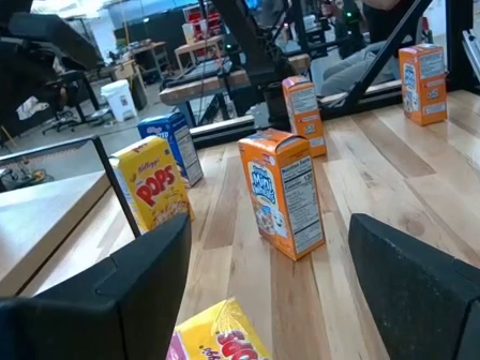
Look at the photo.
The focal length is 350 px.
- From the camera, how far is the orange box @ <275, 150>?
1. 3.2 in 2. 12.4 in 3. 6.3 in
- 2
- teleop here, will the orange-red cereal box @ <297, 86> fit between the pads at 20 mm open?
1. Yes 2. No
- 2
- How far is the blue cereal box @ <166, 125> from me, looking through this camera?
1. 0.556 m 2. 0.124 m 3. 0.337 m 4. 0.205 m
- 1
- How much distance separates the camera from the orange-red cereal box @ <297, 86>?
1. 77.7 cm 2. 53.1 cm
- 2
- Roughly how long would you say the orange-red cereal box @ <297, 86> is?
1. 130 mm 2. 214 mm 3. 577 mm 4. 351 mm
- 1
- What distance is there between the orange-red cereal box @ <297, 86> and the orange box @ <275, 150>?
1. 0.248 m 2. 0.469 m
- 1
